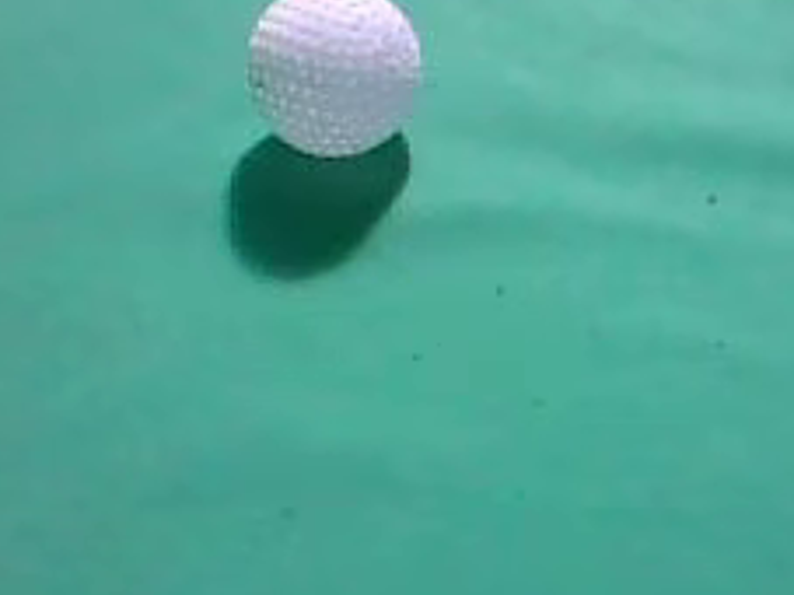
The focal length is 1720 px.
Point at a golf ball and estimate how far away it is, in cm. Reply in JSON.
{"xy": [334, 43], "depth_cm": 37.4}
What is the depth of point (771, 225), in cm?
37.5
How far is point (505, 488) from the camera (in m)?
0.339
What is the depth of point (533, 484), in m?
0.339
